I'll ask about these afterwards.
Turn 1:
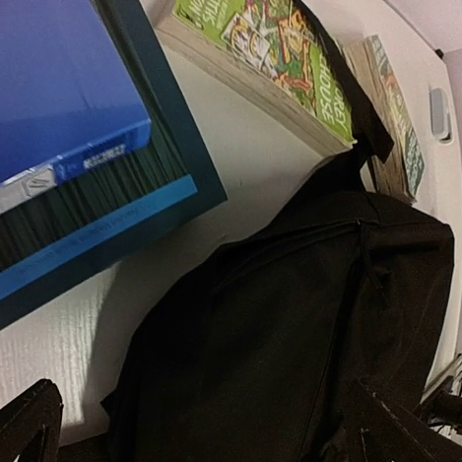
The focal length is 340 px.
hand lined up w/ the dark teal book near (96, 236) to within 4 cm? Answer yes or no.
no
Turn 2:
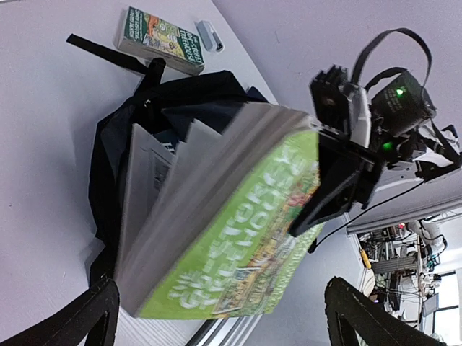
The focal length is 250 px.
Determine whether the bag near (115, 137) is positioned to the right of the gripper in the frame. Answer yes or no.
no
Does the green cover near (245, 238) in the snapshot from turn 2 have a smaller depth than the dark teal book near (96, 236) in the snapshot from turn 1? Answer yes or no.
yes
